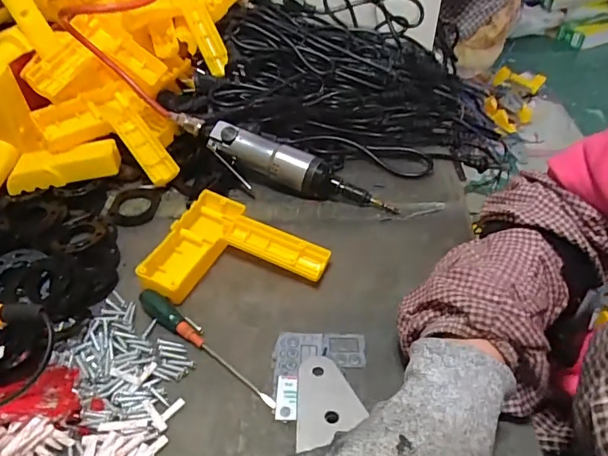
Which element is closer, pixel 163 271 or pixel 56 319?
pixel 56 319

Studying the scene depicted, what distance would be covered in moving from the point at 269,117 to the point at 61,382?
1.181 feet

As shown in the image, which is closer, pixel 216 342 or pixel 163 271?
pixel 216 342

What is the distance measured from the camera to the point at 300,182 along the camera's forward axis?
0.49m

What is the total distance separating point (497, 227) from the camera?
37.7 cm

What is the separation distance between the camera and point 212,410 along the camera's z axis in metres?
0.33

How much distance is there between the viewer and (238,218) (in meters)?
0.44

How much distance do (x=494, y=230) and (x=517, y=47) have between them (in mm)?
2158

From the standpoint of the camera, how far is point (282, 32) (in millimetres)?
596

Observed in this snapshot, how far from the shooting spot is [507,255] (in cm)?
34.0

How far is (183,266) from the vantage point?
42.1 centimetres

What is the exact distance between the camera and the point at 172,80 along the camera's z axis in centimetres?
60.5

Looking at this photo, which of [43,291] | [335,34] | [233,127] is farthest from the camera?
[335,34]

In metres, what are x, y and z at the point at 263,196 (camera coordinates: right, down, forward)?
(-0.045, -0.034, 0.498)

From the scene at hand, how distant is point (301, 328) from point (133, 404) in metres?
0.14

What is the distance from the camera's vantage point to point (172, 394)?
0.34m

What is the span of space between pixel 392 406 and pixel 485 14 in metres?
1.11

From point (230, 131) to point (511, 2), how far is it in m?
0.96

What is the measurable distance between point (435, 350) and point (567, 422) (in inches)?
9.20

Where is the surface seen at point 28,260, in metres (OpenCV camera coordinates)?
(-0.250, 0.030, 0.404)

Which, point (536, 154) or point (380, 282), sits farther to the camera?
point (536, 154)

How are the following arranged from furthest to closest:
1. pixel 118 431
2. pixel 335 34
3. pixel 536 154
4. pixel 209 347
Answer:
pixel 536 154 → pixel 335 34 → pixel 209 347 → pixel 118 431

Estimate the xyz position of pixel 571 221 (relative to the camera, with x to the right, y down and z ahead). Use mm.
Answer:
(195, -5, 349)
